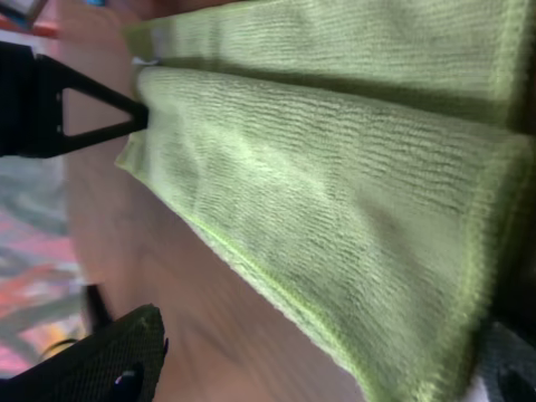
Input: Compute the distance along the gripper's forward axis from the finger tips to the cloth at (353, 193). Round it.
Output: 3 cm
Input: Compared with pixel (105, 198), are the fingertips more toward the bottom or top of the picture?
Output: bottom
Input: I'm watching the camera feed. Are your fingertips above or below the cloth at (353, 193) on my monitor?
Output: below
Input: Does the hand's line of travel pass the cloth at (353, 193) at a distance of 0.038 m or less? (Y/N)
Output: Y
